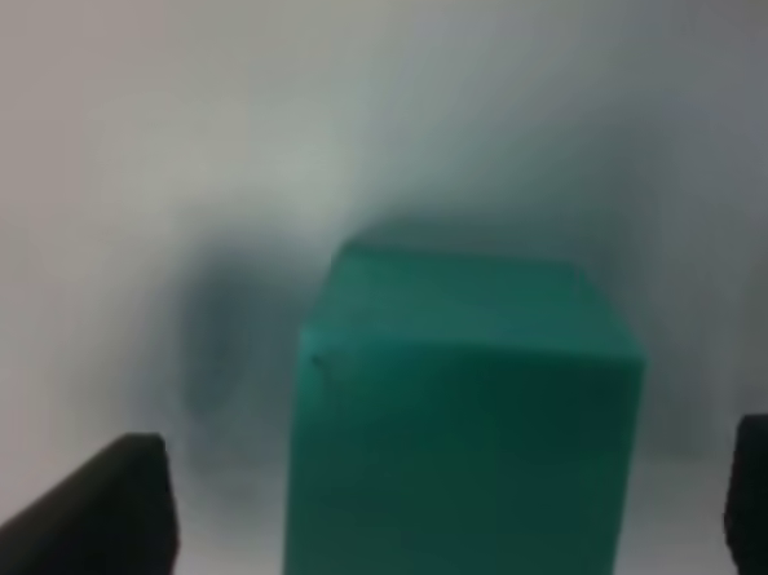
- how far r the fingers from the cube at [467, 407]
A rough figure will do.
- Approx. 2cm.
